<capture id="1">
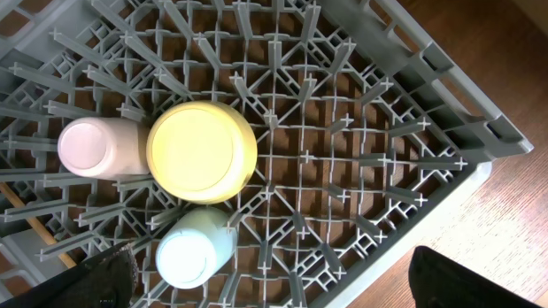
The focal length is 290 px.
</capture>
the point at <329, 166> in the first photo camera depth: 37.0 cm
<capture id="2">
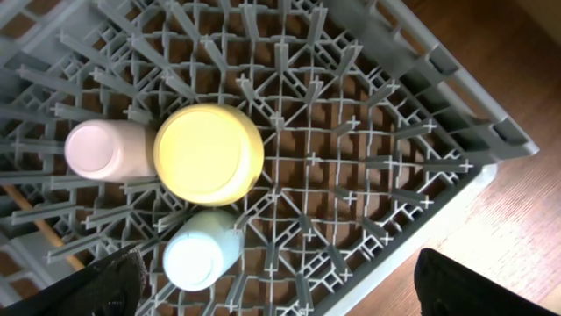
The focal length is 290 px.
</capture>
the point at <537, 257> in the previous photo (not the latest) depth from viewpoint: 37.1 cm
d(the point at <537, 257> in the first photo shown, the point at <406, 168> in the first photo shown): 20.4 cm
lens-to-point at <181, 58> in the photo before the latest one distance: 37.1 cm
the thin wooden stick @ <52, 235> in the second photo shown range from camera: 35.9 cm
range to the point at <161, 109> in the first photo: 36.4 cm
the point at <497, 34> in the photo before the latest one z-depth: 37.9 cm
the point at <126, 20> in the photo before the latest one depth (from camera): 36.6 cm
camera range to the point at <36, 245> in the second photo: 34.0 cm
